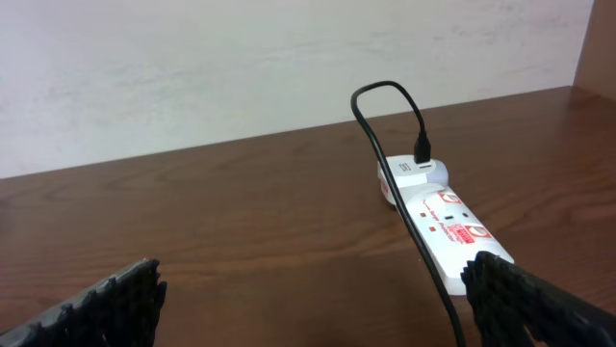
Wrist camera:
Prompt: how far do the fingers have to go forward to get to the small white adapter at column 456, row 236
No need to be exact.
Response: 167 mm

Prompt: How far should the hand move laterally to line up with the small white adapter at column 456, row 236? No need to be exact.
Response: Right 140 mm

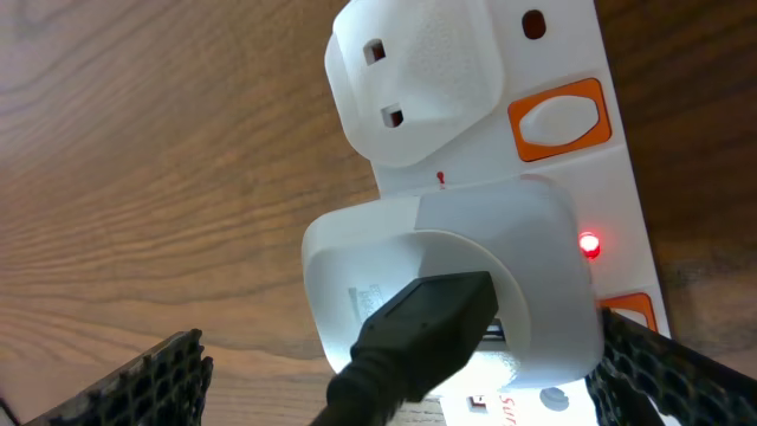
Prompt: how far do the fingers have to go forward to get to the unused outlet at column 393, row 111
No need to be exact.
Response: 35 mm

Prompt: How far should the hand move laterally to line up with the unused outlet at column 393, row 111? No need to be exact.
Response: Right 5 mm

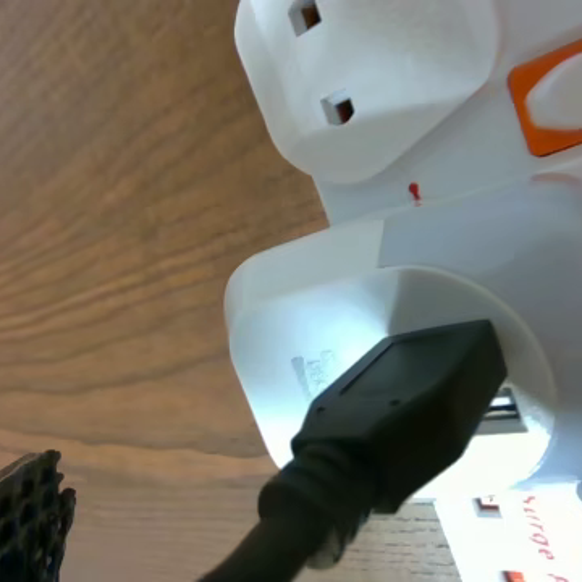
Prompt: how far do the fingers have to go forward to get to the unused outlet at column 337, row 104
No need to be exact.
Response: 33 mm

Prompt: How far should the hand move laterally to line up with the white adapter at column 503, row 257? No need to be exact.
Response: Right 26 mm

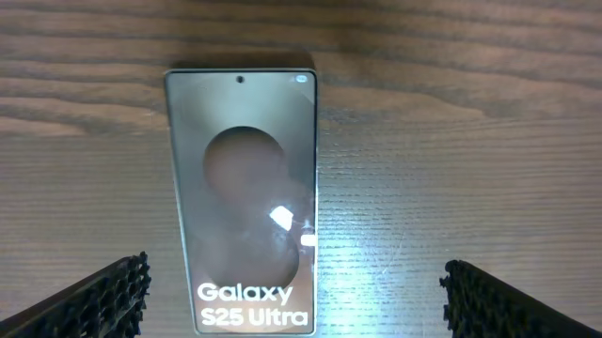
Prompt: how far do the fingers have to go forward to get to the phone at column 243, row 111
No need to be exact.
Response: 80 mm

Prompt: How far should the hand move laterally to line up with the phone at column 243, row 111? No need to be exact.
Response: Left 30 mm

